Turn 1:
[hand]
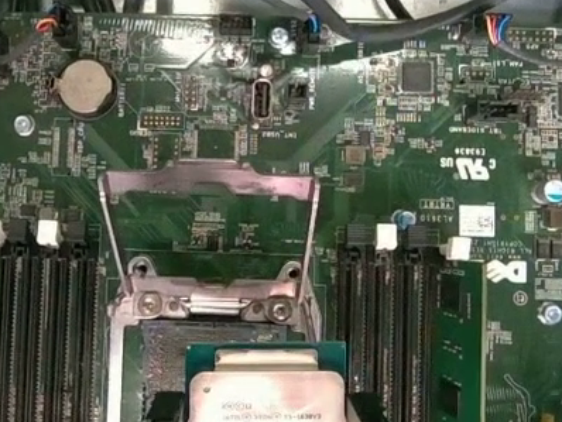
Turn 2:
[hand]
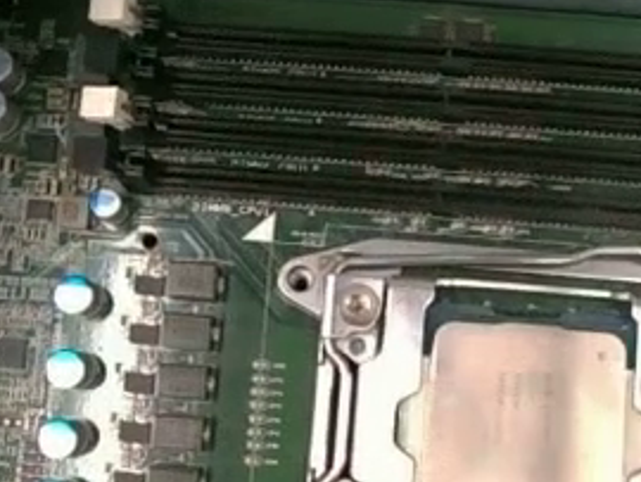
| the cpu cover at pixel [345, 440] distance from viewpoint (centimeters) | 18.5 |
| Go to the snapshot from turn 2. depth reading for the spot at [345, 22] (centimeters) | 20.5 |
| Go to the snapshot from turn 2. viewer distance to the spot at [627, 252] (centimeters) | 19.3 |
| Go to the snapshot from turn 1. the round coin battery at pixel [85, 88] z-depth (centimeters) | 19.8 |
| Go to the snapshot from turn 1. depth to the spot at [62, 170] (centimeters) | 20.2 |
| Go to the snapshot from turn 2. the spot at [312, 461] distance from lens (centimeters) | 18.6 |
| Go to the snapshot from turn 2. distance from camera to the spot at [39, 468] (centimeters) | 19.1 |
